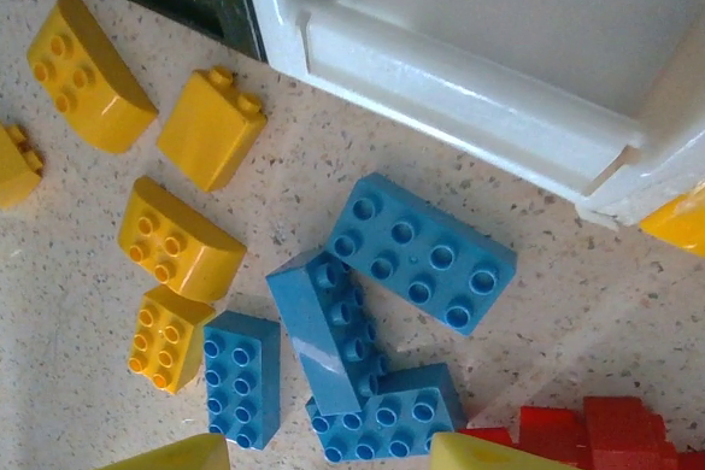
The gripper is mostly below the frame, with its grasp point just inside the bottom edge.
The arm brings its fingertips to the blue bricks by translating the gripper 0.03 metres right, 0.01 metres up and 0.09 metres forward.
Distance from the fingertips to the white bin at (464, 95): 0.10 metres.
